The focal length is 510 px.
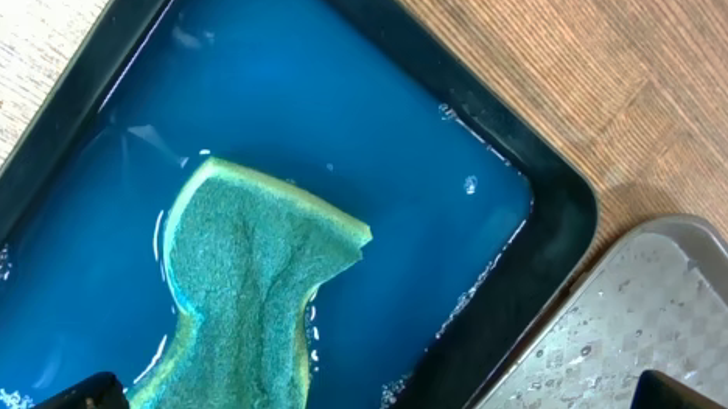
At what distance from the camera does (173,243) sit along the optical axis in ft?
0.566

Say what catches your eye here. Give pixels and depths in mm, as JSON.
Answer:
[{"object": "liquid", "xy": [333, 111], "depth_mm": 199}]

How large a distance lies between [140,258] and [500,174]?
0.153 m

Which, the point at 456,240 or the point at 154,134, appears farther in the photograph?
the point at 456,240

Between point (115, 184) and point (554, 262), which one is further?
point (554, 262)

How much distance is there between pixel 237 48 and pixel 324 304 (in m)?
0.109

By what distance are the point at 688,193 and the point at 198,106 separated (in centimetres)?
24.7

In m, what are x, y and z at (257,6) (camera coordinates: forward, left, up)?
(0.182, 0.038, 0.070)

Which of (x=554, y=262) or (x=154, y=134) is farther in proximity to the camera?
(x=554, y=262)

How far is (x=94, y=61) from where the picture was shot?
0.504ft

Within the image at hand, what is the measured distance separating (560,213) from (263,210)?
124mm

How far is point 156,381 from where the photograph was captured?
193 millimetres

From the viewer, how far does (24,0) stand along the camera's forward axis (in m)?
0.169

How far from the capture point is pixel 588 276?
0.255 m

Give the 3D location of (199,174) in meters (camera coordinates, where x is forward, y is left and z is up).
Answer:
(0.172, 0.055, 0.010)

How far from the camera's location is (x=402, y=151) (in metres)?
0.210

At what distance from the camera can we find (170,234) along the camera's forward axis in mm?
173

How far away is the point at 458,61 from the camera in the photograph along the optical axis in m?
0.166
